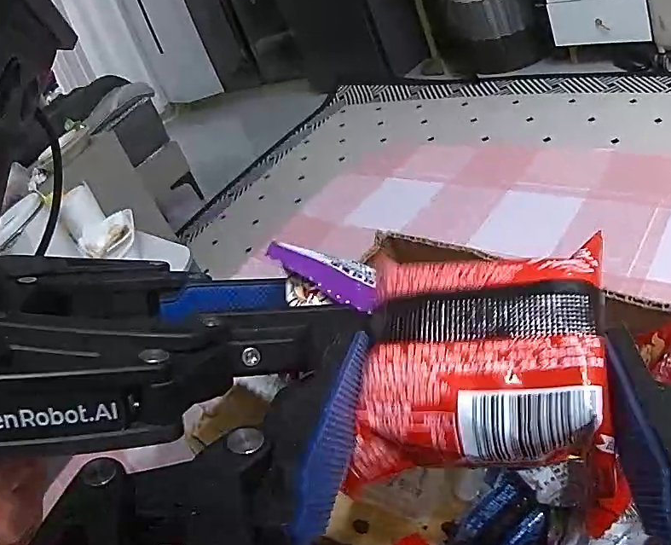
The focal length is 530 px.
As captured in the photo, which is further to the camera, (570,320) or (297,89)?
(297,89)

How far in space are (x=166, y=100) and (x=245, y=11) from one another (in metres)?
1.199

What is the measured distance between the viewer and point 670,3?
1281 mm

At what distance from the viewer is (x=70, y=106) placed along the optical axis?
191.4 centimetres

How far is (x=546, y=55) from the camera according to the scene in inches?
74.10

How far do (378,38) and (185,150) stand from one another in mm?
1376

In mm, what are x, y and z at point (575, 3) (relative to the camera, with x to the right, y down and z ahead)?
(813, -955, 1533)

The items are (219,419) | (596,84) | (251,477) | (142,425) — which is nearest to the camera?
(251,477)

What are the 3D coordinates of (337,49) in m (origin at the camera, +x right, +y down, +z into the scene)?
(-0.030, -1.076, 2.415)

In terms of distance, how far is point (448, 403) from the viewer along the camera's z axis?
104 mm

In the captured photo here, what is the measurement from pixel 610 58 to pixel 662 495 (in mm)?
2051

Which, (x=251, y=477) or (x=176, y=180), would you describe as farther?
(x=176, y=180)

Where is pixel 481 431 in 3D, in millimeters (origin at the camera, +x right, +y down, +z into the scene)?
(28, 33, 101)

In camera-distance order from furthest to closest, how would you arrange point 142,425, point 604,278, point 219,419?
1. point 604,278
2. point 219,419
3. point 142,425

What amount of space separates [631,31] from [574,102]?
0.360 metres

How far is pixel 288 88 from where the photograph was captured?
297.4 centimetres

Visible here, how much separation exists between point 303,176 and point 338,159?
14.7 cm

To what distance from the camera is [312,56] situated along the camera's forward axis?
258.0 cm

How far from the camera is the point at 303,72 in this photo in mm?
2837

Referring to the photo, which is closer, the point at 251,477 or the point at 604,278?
the point at 251,477

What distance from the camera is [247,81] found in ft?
10.795

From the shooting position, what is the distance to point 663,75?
143.5 centimetres

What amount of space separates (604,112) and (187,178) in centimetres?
163.2
